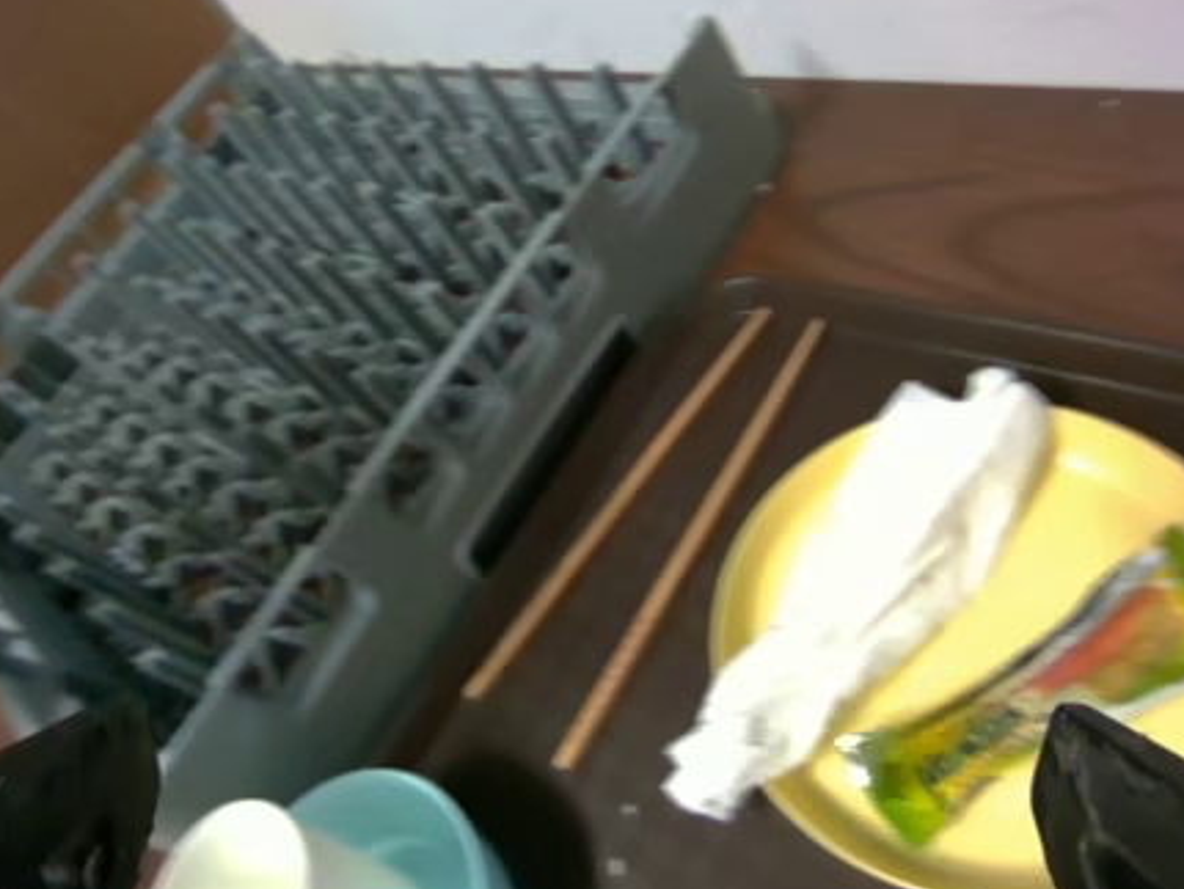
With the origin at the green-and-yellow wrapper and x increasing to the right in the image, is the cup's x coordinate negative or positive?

Negative.

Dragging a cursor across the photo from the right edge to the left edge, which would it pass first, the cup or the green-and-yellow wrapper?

The green-and-yellow wrapper.

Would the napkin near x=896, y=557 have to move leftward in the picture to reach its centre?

Yes.

